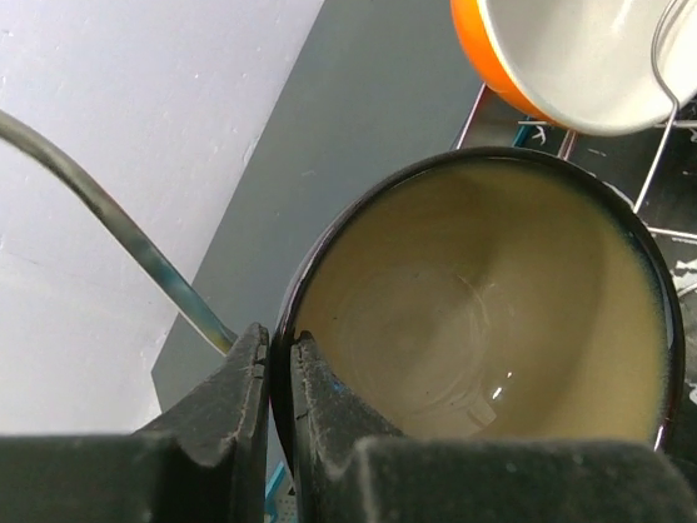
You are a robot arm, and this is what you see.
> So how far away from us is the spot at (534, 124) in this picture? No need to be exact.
325 mm.
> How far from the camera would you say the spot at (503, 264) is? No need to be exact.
176 mm.
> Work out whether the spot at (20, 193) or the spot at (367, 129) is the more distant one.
The spot at (20, 193).
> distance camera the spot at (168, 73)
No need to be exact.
511 mm.
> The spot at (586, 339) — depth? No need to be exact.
181 mm.
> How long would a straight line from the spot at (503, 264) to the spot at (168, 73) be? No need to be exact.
443 mm.
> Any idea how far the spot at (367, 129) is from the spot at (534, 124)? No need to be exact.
119 mm.
